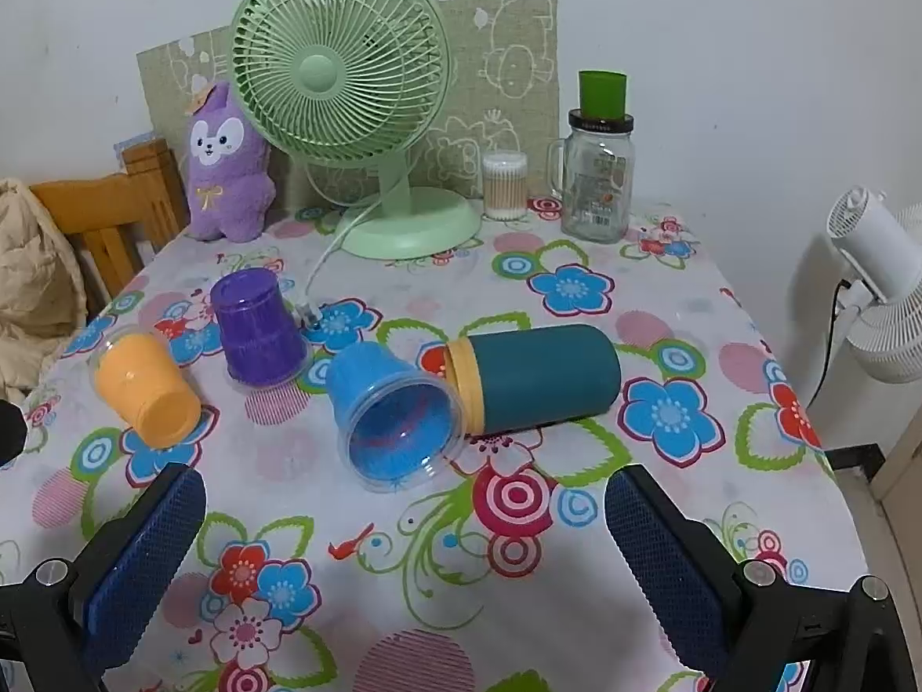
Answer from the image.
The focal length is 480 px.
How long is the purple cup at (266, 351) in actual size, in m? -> 0.093
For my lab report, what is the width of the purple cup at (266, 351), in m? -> 0.057
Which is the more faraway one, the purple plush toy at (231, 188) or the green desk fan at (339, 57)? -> purple plush toy
